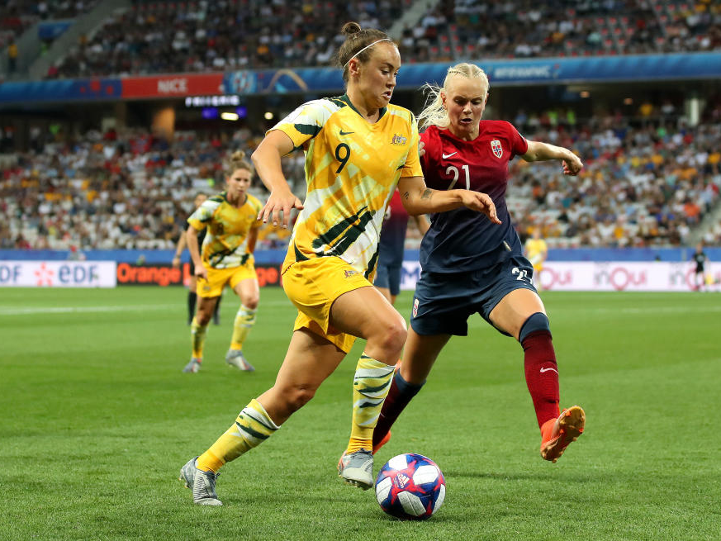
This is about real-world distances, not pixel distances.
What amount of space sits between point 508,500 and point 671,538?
40.1 inches

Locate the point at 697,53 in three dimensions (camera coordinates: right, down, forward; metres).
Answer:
(12.65, -8.16, 38.65)

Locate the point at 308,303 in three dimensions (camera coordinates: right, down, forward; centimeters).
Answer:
(-25, 16, 490)

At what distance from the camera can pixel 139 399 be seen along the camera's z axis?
9.36 m

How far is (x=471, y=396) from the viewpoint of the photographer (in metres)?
9.67

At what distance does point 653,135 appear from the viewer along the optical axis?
4035cm

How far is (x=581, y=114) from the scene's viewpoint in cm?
4516

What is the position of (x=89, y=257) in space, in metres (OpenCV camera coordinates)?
(-10.02, -0.49, 38.39)

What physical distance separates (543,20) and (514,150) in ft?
126

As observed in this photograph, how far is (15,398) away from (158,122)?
4310 cm

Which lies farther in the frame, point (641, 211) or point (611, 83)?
point (611, 83)

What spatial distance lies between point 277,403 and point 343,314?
58 centimetres

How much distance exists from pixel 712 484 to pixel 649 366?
6752 millimetres

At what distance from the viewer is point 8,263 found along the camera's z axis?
38614mm

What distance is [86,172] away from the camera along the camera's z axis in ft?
156

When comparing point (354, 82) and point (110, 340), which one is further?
point (110, 340)

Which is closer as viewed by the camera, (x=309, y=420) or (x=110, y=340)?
(x=309, y=420)

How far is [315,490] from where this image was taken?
5.50 m

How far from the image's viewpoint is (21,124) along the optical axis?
5449 cm

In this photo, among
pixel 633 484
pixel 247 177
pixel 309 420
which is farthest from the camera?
pixel 247 177

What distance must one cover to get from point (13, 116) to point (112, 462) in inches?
2027

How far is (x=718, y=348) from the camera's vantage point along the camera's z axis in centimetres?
1432

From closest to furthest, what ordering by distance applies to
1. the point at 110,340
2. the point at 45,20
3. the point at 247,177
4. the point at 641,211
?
1. the point at 247,177
2. the point at 110,340
3. the point at 641,211
4. the point at 45,20
